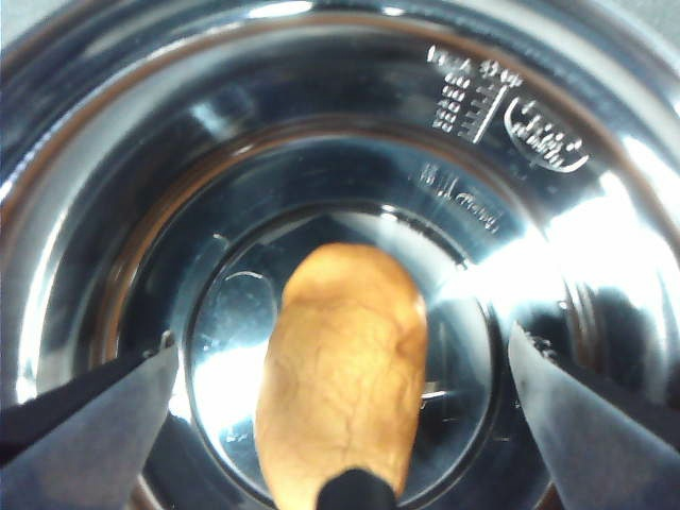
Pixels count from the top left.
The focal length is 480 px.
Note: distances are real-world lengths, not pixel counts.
distance between the spot at <181, 168> and the spot at <555, 137>: 111 mm
depth at the spot at <166, 113>: 130 mm
the spot at <11, 183> to the spot at <31, 447> straight line: 86 mm
farther item, the spot at <61, 322> vs the spot at <11, 183>: the spot at <61, 322>
spatial distance the spot at <658, 413> to the spot at <166, 113>: 127 mm
